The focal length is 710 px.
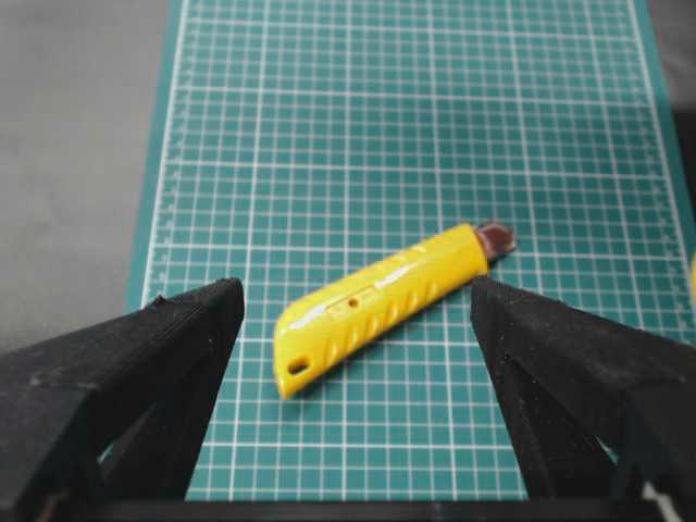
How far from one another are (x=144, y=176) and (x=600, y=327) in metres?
0.293

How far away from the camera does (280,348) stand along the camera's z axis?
31.1cm

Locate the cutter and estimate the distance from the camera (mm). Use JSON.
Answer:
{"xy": [382, 303], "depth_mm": 323}

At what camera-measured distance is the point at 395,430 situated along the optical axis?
1.048 feet

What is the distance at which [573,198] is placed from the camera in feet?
1.215

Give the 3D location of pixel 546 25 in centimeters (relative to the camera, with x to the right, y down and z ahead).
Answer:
(11.9, -14.4, 41.4)

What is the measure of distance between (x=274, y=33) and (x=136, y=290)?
0.552ft

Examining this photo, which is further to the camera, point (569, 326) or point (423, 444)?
point (423, 444)

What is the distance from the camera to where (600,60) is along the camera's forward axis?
0.406 m

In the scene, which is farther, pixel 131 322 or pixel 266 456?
pixel 266 456

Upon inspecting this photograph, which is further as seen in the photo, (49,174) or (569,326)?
(49,174)

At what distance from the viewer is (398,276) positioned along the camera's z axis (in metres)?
0.326

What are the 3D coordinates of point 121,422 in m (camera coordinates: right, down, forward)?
(-0.027, 0.018, 0.086)

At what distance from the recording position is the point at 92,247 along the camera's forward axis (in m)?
0.349

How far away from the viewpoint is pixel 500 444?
0.319m

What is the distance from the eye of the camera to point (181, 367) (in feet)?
0.362

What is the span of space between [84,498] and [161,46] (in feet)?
1.179

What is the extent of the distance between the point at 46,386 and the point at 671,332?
0.326m
